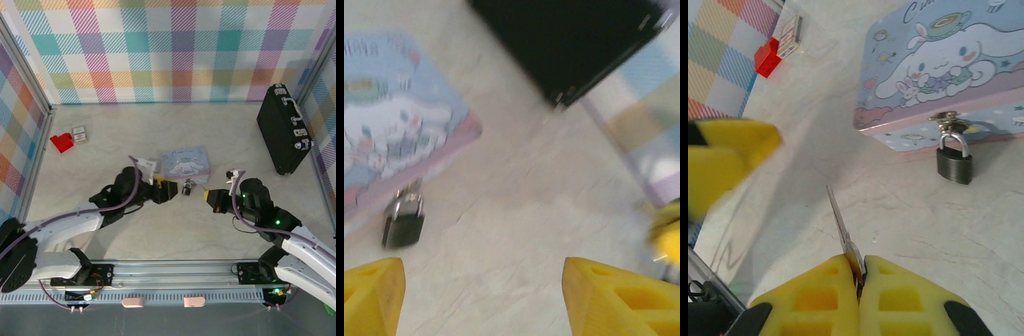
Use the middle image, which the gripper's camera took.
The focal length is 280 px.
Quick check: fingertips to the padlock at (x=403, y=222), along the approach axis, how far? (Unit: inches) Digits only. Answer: 4.4
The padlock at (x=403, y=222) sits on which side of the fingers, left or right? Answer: left
